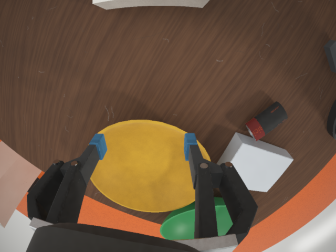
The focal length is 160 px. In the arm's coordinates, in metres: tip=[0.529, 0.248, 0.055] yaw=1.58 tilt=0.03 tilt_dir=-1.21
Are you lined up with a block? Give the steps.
Block: at (331, 54)
Where the gripper would land: (148, 122)
Gap right in the picture ≈ 0.238 m
Gap up in the picture ≈ 0.097 m
Picture right, in the arm's axes = (cos(yaw), sin(yaw)) = (cos(1.58), sin(1.58)) = (-0.009, 1.000)
Picture up, in the arm's axes = (-sin(yaw), cos(yaw)) = (-1.000, -0.009)
Move = gap right × picture right + gap up × picture up = 0.238 × (-0.009, 1.000) + 0.097 × (-1.000, -0.009) = (-0.099, 0.237) m
New position = tip + move = (0.529, 0.248) + (-0.099, 0.237) = (0.430, 0.485) m
Length of the move = √((-0.099)² + 0.237²) = 0.257 m
Lined up (within 0.02 m)? 0.257 ≥ 0.02, so no
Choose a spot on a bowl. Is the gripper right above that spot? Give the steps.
Bowl: at (145, 166)
Where the gripper would land: (148, 122)
Gap right in the picture ≈ -0.014 m
Gap up in the picture ≈ -0.083 m
Picture right, in the arm's axes = (cos(yaw), sin(yaw)) = (cos(1.58), sin(1.58)) = (-0.009, 1.000)
Picture up, in the arm's axes = (-sin(yaw), cos(yaw)) = (-1.000, -0.009)
Move = gap right × picture right + gap up × picture up = -0.014 × (-0.009, 1.000) + (-0.083) × (-1.000, -0.009) = (0.083, -0.013) m
New position = tip + move = (0.529, 0.248) + (0.083, -0.013) = (0.612, 0.235) m
Length of the move = √(0.083² + (-0.013)²) = 0.084 m
Lined up (within 0.02 m)? 0.084 ≥ 0.02, so no
